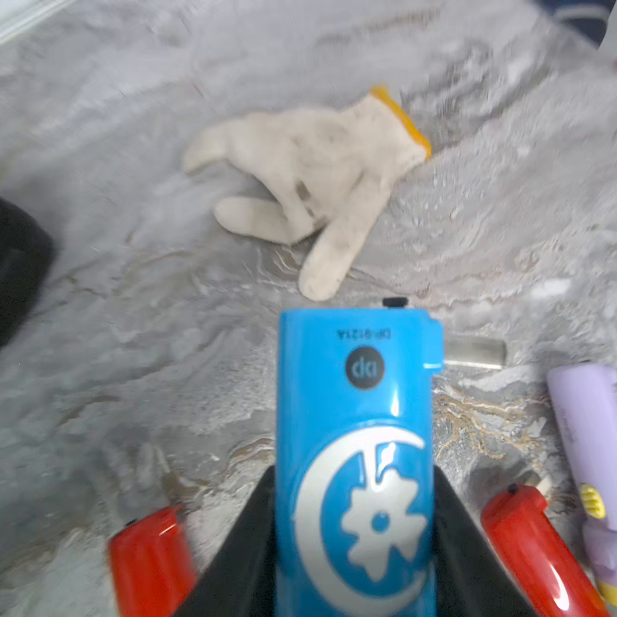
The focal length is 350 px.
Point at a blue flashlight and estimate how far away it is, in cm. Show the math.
Pixel: (355, 427)
Edge pixels: (277, 461), (432, 464)
Apparent size = √((432 − 277)² + (464 − 461)²) = 155 px
Actual size ≈ 3.0 cm
Distance from the camera = focal length × actual size / apparent size = 350 × 3.0 / 155 = 6.8 cm
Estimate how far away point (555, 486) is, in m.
0.23
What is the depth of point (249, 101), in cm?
28.1
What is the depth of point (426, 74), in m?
0.30
